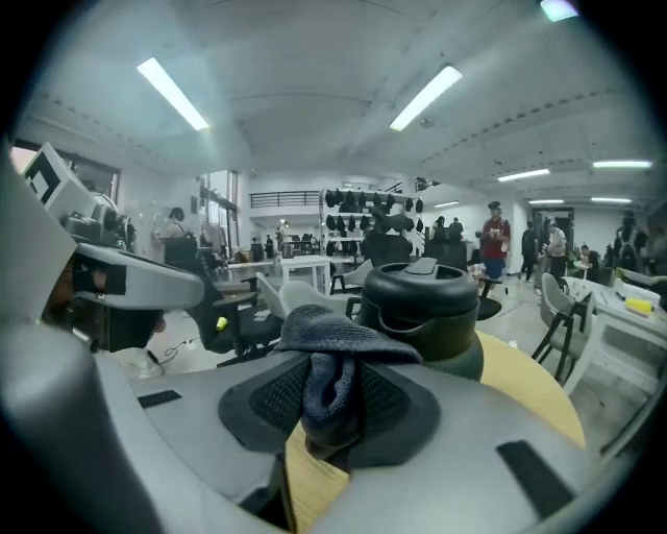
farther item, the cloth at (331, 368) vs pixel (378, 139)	pixel (378, 139)
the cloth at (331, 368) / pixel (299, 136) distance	3.44m
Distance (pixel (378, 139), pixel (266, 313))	3.44m
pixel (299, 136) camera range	2.33m
